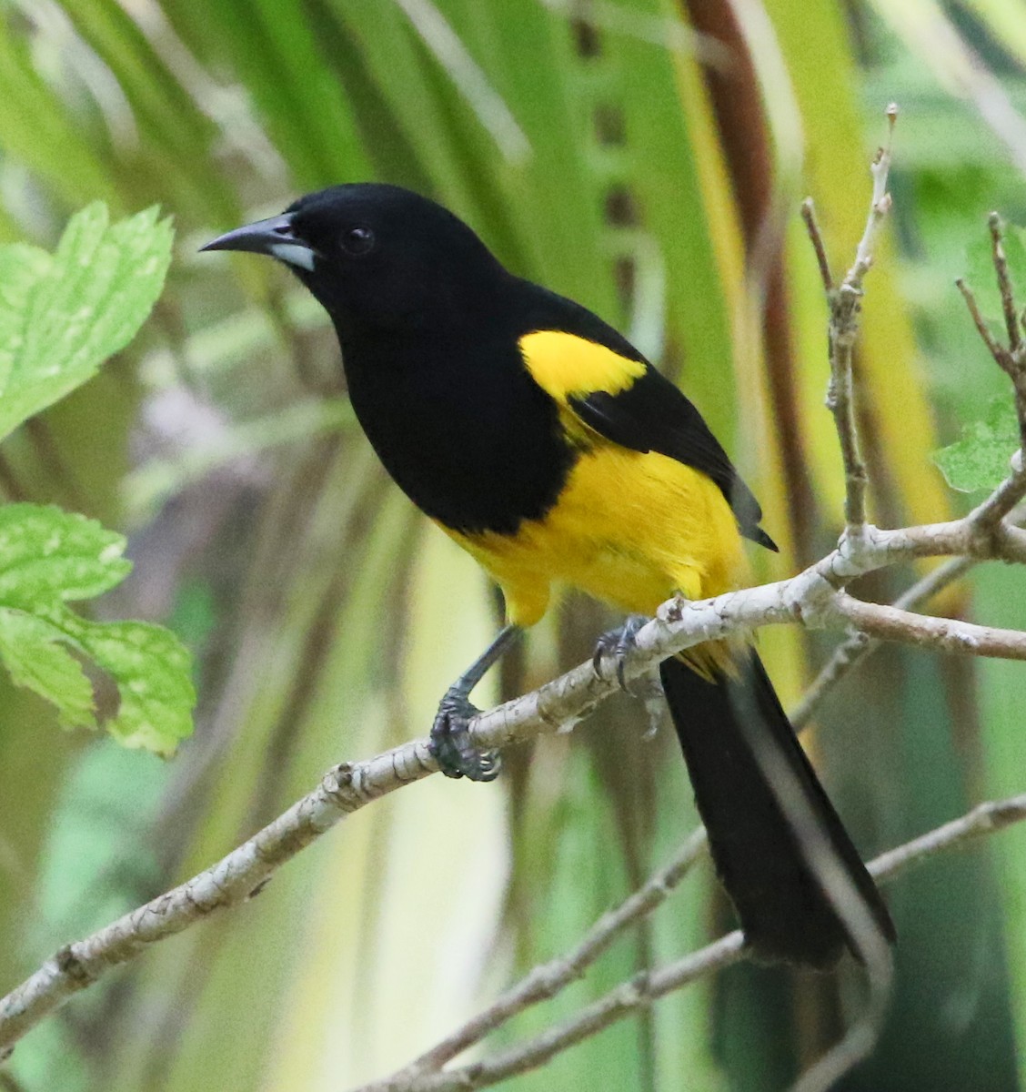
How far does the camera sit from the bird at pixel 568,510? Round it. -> approximately 38 centimeters
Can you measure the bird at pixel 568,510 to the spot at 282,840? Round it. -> approximately 9 centimeters
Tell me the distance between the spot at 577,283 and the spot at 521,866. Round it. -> approximately 15 centimeters
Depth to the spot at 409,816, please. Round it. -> approximately 53 centimeters
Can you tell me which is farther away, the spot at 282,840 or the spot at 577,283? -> the spot at 577,283
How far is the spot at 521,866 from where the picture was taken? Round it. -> approximately 49 centimeters
